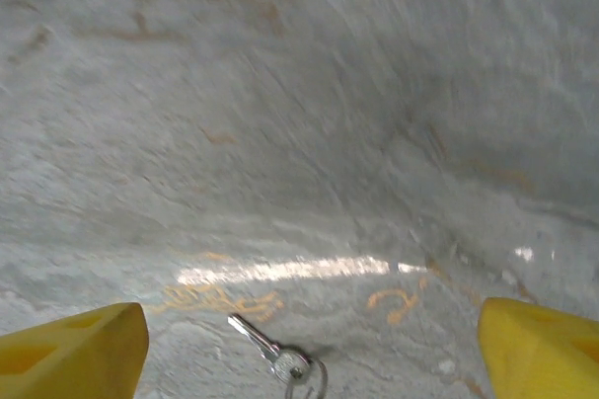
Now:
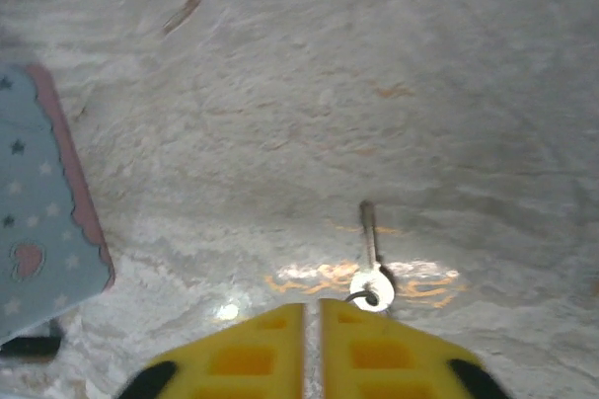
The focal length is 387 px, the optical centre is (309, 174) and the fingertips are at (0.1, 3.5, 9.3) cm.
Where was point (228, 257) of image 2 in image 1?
[78, 281]
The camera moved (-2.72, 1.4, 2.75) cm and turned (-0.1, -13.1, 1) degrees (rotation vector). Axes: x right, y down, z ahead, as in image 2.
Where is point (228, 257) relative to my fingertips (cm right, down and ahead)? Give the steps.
In image 1: (78, 281)
Lens distortion: small
Corrected for the turn = (78, 281) rotated by (0.1, 13.1, -1) degrees = (187, 273)
Disparity in x = 187 - 228 = -41 px
Pixels from centre = 187 - 309 = -122 px
Depth = (focal length * move right - pixels from centre * move ahead) / disparity = (387 * (-2.72) - (-122) * 2.75) / (-41) = (-1052.64 - (-335.5)) / (-41) = -717.14 / (-41) = 17.5 cm
Right of the camera = (x - centre x) * depth / focal length = (228 - 309) * 17.5 / 387 = -3.7 cm
Down from the camera = (y - centre y) * depth / focal length = (257 - 174) * 17.5 / 387 = 3.8 cm
From the fingertips = (right, down, depth) - fingertips = (-3.7, 3.8, 17.5) - (0.1, 3.5, 9.3) = (-3.8, 0.3, 8.2) cm
Between the fingers? no
